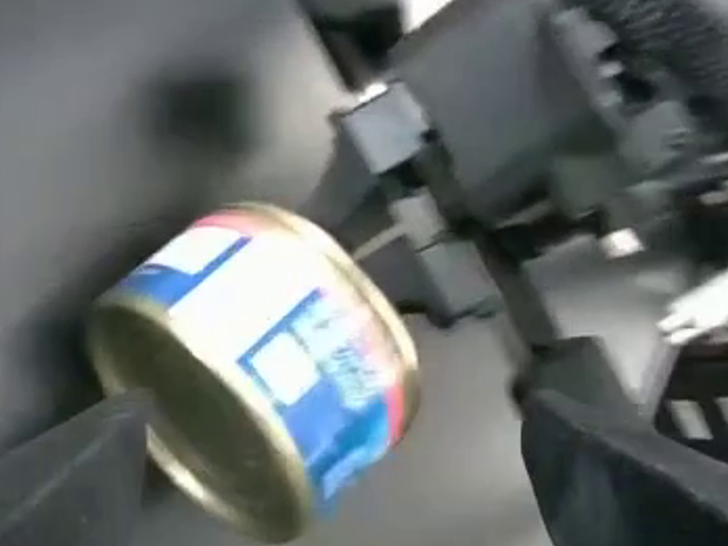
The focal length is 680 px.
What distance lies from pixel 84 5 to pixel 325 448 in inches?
6.54

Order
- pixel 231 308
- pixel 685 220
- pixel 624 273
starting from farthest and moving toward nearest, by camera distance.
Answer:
pixel 685 220 > pixel 624 273 > pixel 231 308

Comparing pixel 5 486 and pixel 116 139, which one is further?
pixel 116 139

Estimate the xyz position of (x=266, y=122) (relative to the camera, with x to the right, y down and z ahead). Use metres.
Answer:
(-0.039, -0.058, 0.263)

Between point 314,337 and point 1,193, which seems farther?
point 1,193

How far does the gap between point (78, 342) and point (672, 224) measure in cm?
45.5

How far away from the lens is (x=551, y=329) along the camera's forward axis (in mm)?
192

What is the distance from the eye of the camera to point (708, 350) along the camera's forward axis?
23.65 inches

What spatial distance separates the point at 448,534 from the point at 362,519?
0.052 metres

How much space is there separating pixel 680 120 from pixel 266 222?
0.340 feet

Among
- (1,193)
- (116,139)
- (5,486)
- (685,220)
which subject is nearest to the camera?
(5,486)

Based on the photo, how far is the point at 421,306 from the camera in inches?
7.82

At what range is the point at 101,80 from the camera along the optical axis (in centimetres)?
21.6

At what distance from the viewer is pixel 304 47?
0.937 ft

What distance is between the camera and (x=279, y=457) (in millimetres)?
147

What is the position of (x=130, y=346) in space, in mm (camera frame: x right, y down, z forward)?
(-57, 18, 158)

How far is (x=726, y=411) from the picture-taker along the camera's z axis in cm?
61.6

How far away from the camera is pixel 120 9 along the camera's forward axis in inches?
8.89

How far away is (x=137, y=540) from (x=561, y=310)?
0.270 meters

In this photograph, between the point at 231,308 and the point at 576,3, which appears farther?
the point at 576,3

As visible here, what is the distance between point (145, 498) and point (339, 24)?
0.160 meters

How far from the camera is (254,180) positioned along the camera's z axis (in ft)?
0.829

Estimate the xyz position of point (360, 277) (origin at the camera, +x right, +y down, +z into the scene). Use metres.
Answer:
(-0.001, 0.001, 0.162)
